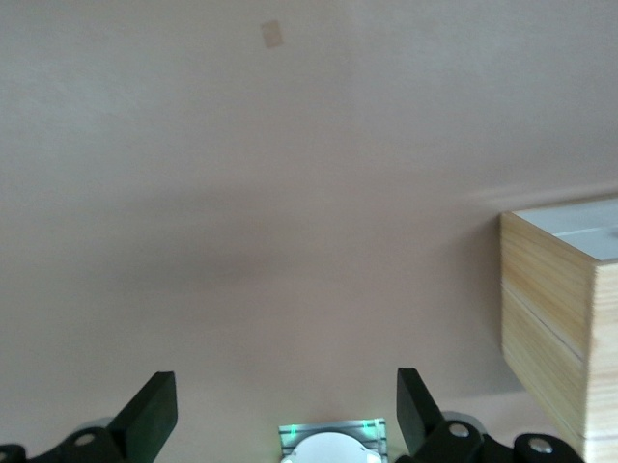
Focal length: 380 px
1. Is pixel x=93, y=199 further back in the scene than pixel x=226, y=426?
No
2. camera to pixel x=488, y=184 distance pls
53.3 centimetres
3. the depth at pixel x=29, y=434?
71.0 centimetres
4. For pixel x=470, y=217 and pixel x=195, y=385, which is farther from the camera?
Pixel x=195, y=385
5. What is the distance between the camera and pixel x=331, y=254?
57.5 centimetres
